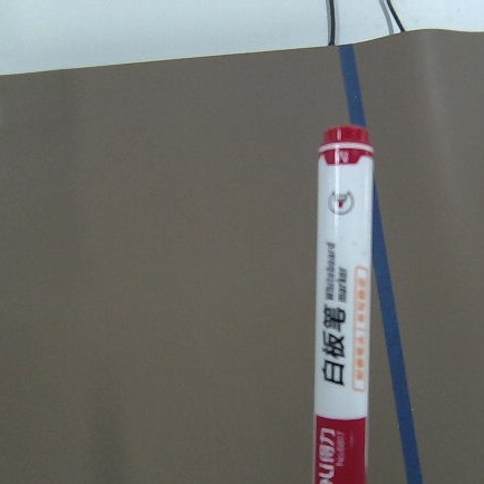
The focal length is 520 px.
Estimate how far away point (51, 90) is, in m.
0.331
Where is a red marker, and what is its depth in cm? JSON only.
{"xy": [346, 166], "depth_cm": 11.4}
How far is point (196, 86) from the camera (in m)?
0.337
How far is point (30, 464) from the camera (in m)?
0.317
